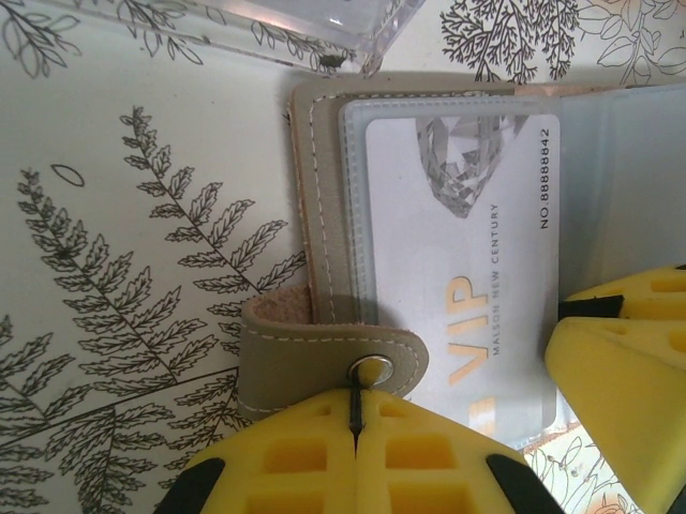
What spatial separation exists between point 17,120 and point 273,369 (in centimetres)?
6.0

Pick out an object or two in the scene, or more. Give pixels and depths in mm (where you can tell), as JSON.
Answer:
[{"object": "clear plastic stand", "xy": [322, 32]}, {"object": "card holder", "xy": [319, 202], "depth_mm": 88}, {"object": "pale grey VIP credit card", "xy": [461, 237], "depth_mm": 96}]

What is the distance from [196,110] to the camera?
0.252 feet

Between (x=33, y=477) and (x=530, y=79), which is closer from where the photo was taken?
(x=33, y=477)

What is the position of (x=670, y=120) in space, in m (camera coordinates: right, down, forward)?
(0.098, -0.042, 0.125)

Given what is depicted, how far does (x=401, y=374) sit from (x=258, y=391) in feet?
0.098

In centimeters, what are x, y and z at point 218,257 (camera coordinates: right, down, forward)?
(-2.5, 0.0, 8.2)

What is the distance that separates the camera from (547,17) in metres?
0.111

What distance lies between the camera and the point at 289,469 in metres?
0.071

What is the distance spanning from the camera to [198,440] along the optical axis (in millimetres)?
84

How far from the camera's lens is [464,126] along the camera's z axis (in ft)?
0.305

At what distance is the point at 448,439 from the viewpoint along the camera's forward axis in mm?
67

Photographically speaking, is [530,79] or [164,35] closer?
[164,35]

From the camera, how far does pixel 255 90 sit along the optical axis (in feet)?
0.265

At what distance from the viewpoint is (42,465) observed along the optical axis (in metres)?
0.073

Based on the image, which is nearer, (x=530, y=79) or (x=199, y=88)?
(x=199, y=88)

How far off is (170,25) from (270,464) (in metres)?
0.078

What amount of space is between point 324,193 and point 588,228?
0.081 metres
